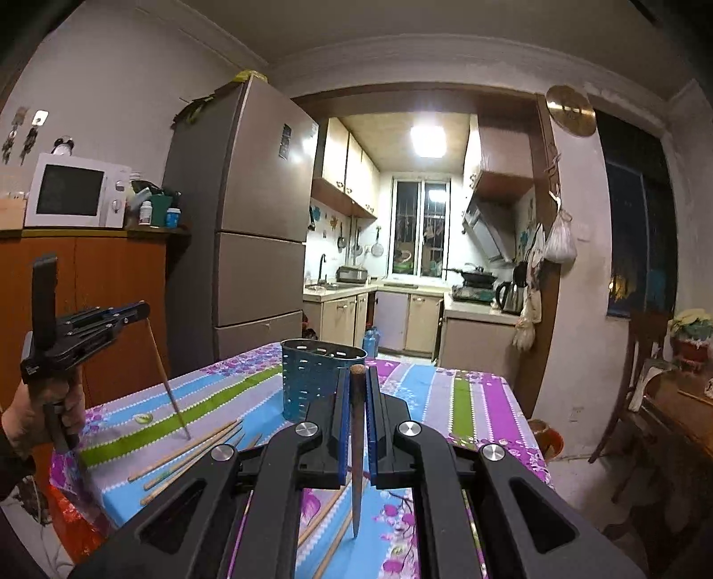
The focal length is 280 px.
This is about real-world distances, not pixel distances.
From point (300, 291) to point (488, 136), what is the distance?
1.507 m

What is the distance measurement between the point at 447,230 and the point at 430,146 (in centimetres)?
122.3

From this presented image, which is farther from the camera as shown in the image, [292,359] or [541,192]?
[541,192]

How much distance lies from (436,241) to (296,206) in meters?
2.621

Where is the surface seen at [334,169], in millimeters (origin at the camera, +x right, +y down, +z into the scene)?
(-173, -1115, 2102)

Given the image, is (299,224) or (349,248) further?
(349,248)

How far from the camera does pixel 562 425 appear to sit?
112.2 cm

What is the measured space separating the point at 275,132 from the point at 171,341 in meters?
1.048

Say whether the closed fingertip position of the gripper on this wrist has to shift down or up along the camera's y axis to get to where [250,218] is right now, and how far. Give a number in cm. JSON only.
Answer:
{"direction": "up", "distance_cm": 37.2}

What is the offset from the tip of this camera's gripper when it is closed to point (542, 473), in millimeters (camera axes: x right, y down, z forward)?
(282, 220, 151)

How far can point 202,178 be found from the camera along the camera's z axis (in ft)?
2.988

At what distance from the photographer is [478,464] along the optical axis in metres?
0.064

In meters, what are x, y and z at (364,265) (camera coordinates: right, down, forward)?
(0.128, -0.507, 3.637)

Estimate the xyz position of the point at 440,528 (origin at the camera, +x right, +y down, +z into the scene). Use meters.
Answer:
(0.018, 0.048, 0.042)

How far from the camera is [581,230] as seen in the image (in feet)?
3.329

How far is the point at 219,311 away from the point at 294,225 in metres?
0.571

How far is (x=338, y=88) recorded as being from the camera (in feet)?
4.382

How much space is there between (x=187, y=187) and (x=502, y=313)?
1.843 meters

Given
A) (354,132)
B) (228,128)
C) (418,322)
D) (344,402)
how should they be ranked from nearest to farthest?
(344,402)
(228,128)
(354,132)
(418,322)

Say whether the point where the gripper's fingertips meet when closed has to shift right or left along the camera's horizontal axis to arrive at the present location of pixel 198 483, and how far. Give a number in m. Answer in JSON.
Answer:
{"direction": "left", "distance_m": 0.043}

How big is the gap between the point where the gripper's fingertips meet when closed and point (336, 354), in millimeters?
330

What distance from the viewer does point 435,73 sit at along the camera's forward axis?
1.141 m

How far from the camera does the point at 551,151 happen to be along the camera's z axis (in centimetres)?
101.0

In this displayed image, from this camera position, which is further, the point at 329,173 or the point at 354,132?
the point at 354,132

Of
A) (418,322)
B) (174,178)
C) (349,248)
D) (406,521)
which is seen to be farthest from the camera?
(349,248)

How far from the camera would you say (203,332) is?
0.945 meters

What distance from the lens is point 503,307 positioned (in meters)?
1.580
